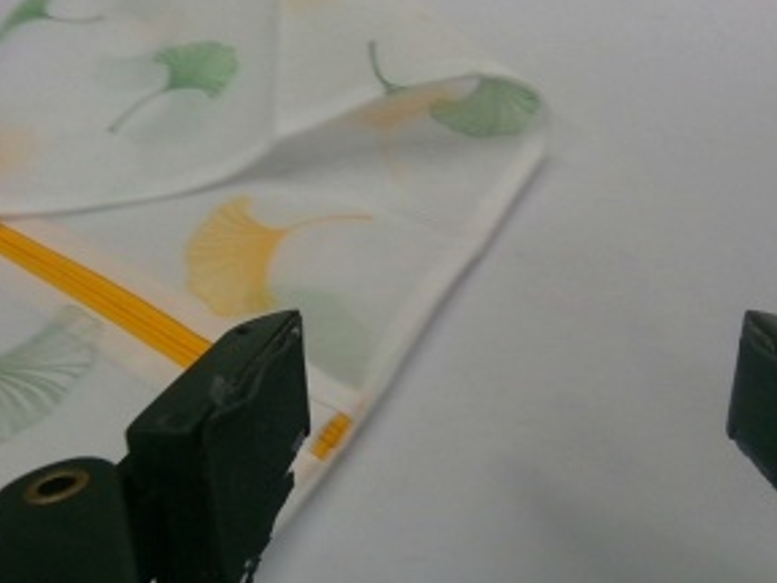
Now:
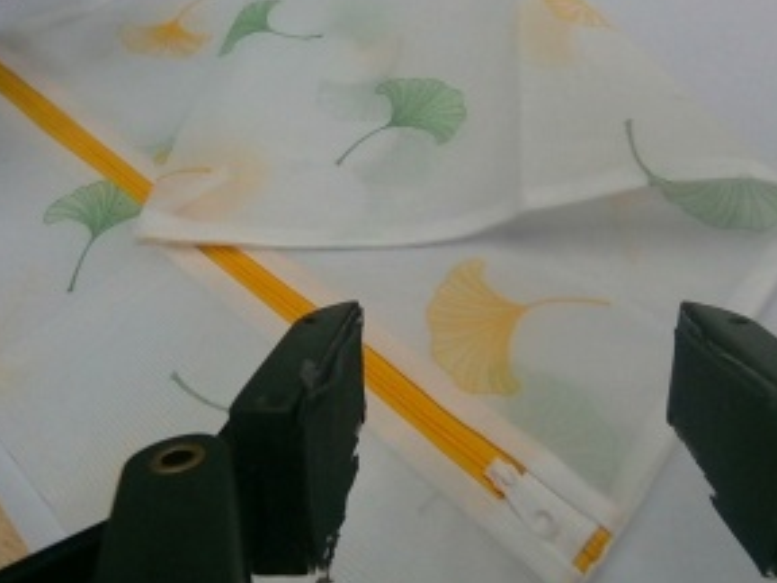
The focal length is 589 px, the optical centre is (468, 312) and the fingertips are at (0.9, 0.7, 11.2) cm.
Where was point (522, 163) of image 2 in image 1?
[275, 96]
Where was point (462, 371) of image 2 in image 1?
[218, 297]
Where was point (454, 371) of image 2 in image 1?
[210, 298]
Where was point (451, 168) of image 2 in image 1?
[221, 118]
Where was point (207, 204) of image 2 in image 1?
out of view
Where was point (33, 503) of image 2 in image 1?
out of view
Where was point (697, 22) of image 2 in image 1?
out of view
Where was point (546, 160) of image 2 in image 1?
[297, 90]
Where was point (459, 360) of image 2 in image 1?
[216, 287]
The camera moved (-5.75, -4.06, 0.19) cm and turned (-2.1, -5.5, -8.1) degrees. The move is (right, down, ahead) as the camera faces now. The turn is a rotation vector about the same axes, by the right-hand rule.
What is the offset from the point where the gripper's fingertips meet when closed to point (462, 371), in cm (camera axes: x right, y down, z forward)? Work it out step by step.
Same point in image 1: (218, 297)
Lens distortion: small
With the camera's turn undone = (218, 297) rotated by (2.1, 5.5, 8.1) degrees = (287, 246)
Parallax in x = 287 - 462 = -175 px
Pixels from centre = 287 - 468 = -181 px
Depth = (focal length * move right - pixels from centre * move ahead) / parallax = (589 * (-5.75) - (-181) * 0.19) / (-175) = (-3386.75 - (-34.39)) / (-175) = -3352.36 / (-175) = 19.2 cm
Right of the camera = (x - centre x) * depth / focal length = (462 - 468) * 19.2 / 589 = -0.2 cm
Down from the camera = (y - centre y) * depth / focal length = (371 - 312) * 19.2 / 589 = 1.9 cm
From the fingertips = (right, down, depth) - fingertips = (-0.2, 1.9, 19.2) - (0.9, 0.7, 11.2) = (-1.1, 1.2, 8.0) cm
Is that point where the fingertips would close? no
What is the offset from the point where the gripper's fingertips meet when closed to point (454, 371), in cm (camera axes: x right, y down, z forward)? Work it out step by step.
Same point in image 1: (210, 298)
Lens distortion: small
With the camera's turn undone = (210, 298) rotated by (2.1, 5.5, 8.1) degrees = (280, 246)
Parallax in x = 280 - 454 = -174 px
Pixels from centre = 280 - 468 = -188 px
Depth = (focal length * move right - pixels from centre * move ahead) / parallax = (589 * (-5.75) - (-188) * 0.19) / (-174) = (-3386.75 - (-35.72)) / (-174) = -3351.03 / (-174) = 19.3 cm
Right of the camera = (x - centre x) * depth / focal length = (454 - 468) * 19.3 / 589 = -0.5 cm
Down from the camera = (y - centre y) * depth / focal length = (371 - 312) * 19.3 / 589 = 1.9 cm
From the fingertips = (right, down, depth) - fingertips = (-0.5, 1.9, 19.3) - (0.9, 0.7, 11.2) = (-1.4, 1.2, 8.1) cm
Is that point where the fingertips would close? no
